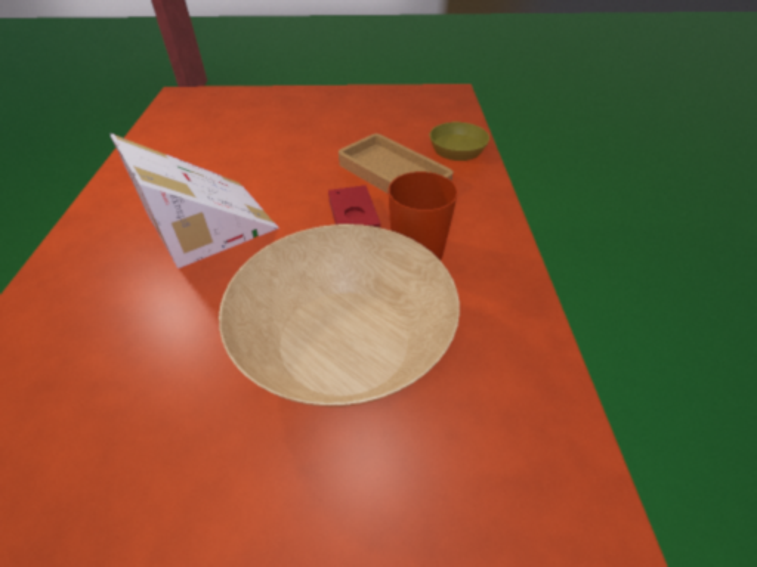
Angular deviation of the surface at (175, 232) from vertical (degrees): 0 deg
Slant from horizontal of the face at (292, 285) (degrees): 51 deg
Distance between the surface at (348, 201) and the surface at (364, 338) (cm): 24 centimetres
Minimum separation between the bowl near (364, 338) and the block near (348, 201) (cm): 7 centimetres
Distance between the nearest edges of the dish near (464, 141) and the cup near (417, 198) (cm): 21 centimetres
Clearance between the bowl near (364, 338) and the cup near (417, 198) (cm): 2 centimetres
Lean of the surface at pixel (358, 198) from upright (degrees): 90 deg
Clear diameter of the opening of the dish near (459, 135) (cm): 10 centimetres
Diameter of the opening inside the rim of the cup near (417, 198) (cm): 8 centimetres
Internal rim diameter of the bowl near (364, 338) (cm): 24 centimetres
